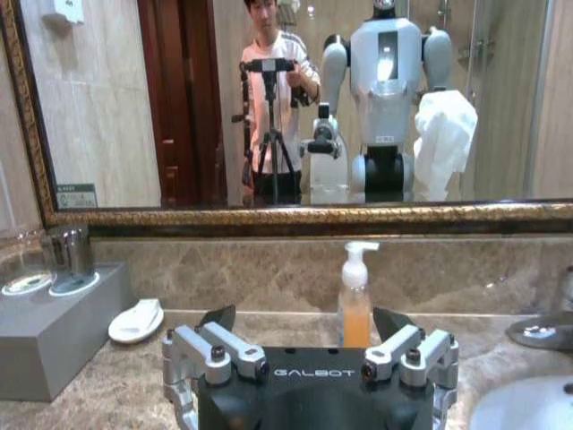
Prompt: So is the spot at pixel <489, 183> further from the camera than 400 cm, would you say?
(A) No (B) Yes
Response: A

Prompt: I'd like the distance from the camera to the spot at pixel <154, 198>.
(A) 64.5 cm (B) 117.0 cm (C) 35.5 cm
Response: B

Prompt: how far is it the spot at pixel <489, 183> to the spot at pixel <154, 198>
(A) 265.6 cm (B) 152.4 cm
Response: A

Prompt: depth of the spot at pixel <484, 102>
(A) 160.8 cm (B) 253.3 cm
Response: B

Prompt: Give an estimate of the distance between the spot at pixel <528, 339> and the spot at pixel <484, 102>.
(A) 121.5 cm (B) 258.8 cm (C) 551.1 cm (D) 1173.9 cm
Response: B

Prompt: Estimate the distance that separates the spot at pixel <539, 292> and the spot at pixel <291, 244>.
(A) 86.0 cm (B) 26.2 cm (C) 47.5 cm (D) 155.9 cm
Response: C

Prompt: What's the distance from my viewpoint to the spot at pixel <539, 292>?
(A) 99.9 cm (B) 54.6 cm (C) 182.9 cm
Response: B

